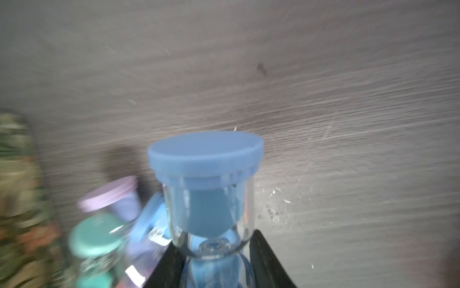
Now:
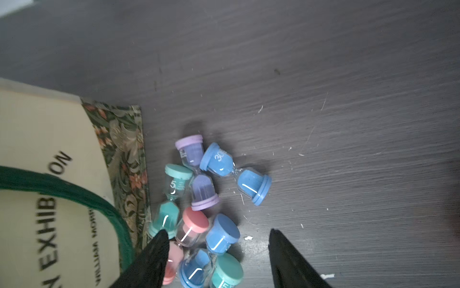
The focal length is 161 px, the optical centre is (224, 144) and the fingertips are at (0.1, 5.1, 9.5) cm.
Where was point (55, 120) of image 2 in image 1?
out of view
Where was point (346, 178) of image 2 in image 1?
[341, 231]
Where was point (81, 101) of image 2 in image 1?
out of view
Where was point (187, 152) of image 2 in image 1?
[113, 208]
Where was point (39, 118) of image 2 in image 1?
out of view
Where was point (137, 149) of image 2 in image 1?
[28, 190]
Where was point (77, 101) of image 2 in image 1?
out of view
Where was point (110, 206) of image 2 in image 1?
out of view
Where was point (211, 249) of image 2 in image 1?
out of view
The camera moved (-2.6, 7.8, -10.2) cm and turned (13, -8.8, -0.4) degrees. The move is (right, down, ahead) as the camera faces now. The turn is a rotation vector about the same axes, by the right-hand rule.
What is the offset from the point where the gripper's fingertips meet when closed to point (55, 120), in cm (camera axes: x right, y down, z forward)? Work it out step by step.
Match in image 1: out of view, so can't triangulate
Depth ≈ 17.4 cm
Right of the camera ≈ -18.3 cm
Down from the camera ≈ -2.4 cm
From the fingertips = (right, down, depth) - fingertips = (-18.3, -2.4, 17.4) - (0.1, 5.1, 9.5) = (-18.4, -7.5, 7.9) cm
Would closing now pinch that exact spot? no
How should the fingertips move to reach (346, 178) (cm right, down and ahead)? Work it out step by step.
Match in image 1: (341, 231)
Lens distortion: small
With the camera's turn undone = (341, 231) rotated by (-13, 8.8, 0.4) degrees = (412, 308)
Parallax in y = 308 - 178 = 130 px
Pixels from centre = 308 - 144 = 164 px
Depth = (focal length * move down - pixels from centre * move ahead) / parallax = (161 * 7.8 - 164 * (-10.2)) / 130 = (1255.8 - (-1672.8)) / 130 = 2928.6 / 130 = 22.5 cm
Right of the camera ≈ 17.2 cm
Down from the camera ≈ 4.4 cm
From the fingertips = (right, down, depth) - fingertips = (17.2, 4.4, 22.5) - (0.1, 5.1, 9.5) = (17.1, -0.7, 13.0) cm
Would closing now pinch that exact spot? no
